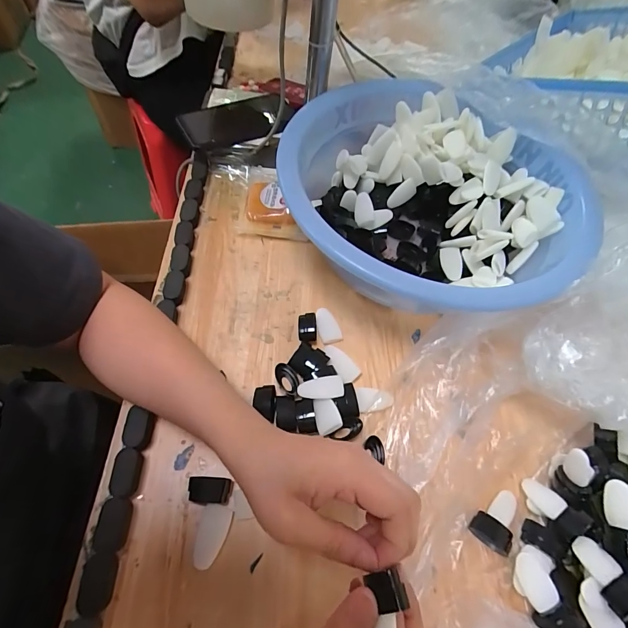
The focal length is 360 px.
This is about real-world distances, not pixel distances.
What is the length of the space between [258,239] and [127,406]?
24.3 cm

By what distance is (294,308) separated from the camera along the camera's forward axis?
0.41 m

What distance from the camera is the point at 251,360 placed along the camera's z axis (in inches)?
14.96

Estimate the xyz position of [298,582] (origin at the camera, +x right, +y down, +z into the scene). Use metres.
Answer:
(-0.012, 0.209, 0.283)

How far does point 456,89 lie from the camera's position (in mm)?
474

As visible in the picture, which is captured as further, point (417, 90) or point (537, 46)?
point (537, 46)

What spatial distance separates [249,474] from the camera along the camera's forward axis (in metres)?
0.22

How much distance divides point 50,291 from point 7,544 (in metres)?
0.21

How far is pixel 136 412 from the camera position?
0.32 metres

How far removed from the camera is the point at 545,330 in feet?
1.12

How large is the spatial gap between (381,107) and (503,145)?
16.6 cm

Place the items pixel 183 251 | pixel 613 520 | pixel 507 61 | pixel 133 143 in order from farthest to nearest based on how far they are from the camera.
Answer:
pixel 133 143, pixel 507 61, pixel 183 251, pixel 613 520

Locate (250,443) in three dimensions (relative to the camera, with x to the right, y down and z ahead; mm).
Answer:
(-41, 84, 234)

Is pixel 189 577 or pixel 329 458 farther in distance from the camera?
pixel 189 577

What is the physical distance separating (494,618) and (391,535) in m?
0.13

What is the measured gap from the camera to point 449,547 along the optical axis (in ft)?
0.98

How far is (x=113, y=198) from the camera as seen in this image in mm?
1681

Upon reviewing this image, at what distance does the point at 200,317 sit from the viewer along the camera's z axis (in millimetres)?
398

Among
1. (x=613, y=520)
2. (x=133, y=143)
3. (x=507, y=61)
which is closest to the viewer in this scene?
(x=613, y=520)

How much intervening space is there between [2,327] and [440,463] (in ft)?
1.19

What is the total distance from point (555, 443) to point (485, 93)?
42.2cm

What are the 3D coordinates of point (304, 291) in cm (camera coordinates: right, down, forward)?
(-1.1, -2.7, 43.0)

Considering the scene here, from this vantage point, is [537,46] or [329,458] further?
[537,46]
